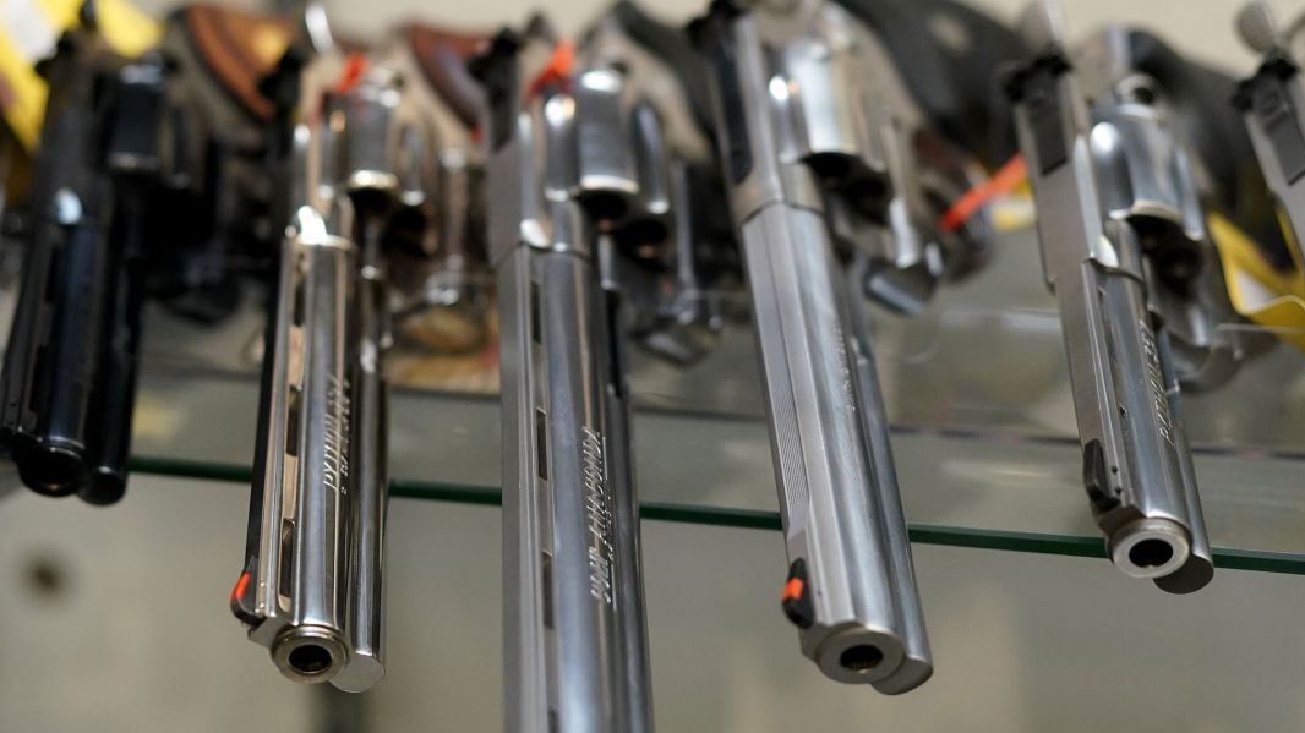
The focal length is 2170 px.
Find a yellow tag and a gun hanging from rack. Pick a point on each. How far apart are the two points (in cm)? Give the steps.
Yellow tag: at (1276, 299), depth ≈ 63.0 cm
Gun hanging from rack: at (339, 328), depth ≈ 59.1 cm
Offset across the image ≈ 26.4 cm
Depth offset = 63.0 − 59.1 = 3.9 cm
Total distance = √(offset across the image² + depth offset²) = √(26.4² + 3.9²) = 26.7 cm
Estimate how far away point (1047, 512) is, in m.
0.592
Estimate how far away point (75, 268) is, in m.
0.610
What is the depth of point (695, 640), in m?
0.855
